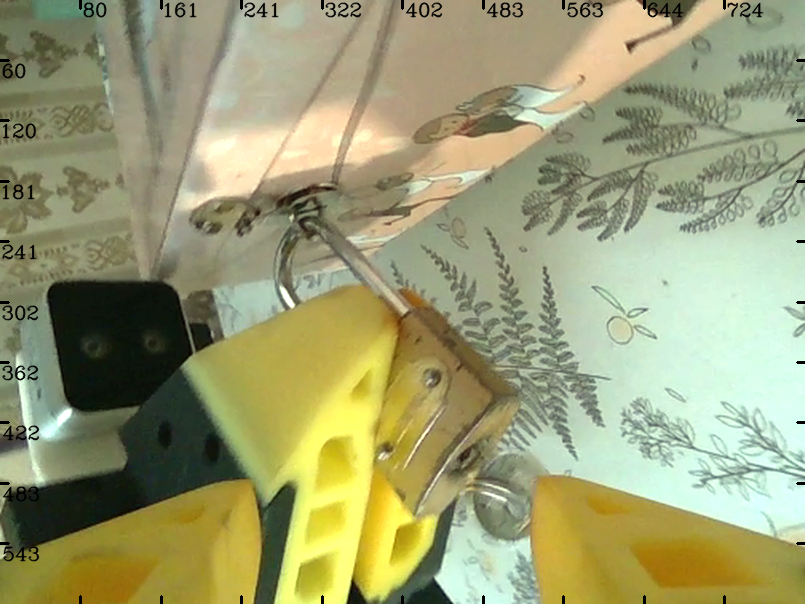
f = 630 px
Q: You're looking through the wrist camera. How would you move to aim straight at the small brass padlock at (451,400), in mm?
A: right 10; up 7
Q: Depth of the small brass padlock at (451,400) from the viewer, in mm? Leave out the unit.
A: 106
